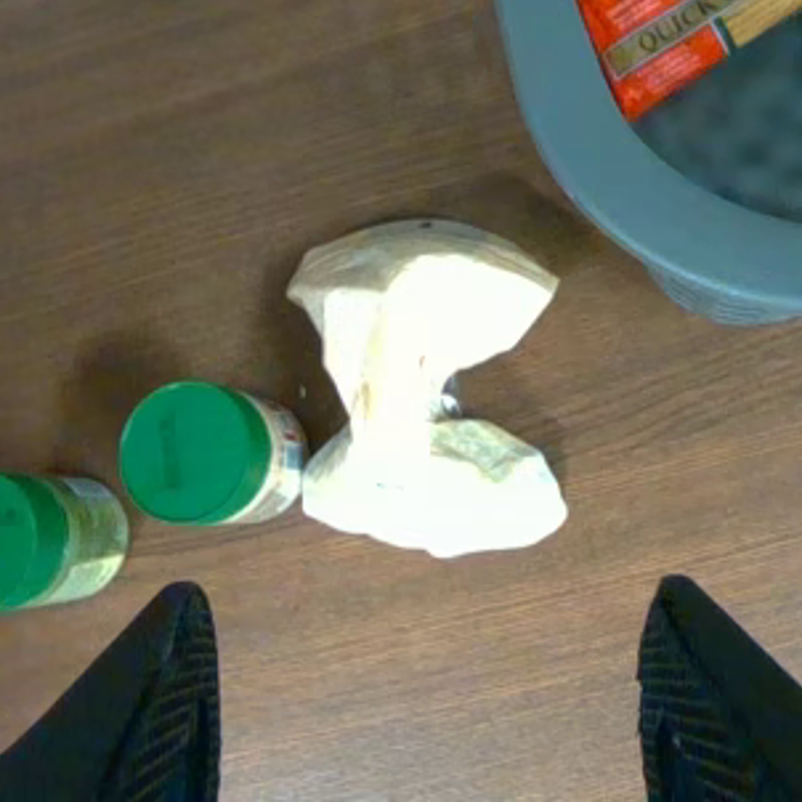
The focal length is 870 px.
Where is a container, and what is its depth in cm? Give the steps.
Position in the image: (22, 540)
Edge pixels: (19, 476), (19, 606)
Span in the image = 606 - 476 = 130 px
True span ~ 6.0 cm
Depth = focal length * true span / span in the image = 870 * 6.0 / 130 = 40.2 cm
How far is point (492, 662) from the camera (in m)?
0.44
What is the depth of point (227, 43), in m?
0.54
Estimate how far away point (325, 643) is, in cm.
45.2
